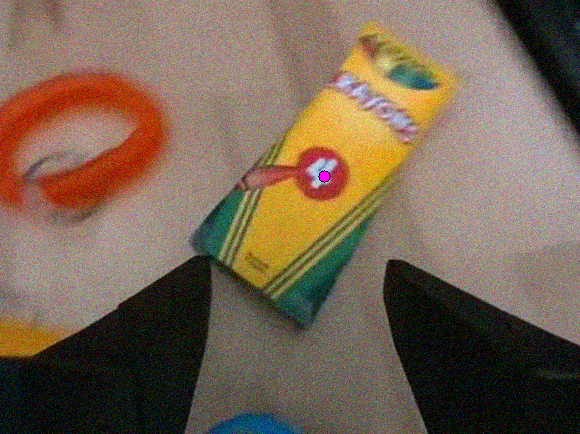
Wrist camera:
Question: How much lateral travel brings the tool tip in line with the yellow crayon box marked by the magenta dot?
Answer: My estimate is 0.9 cm to the right.

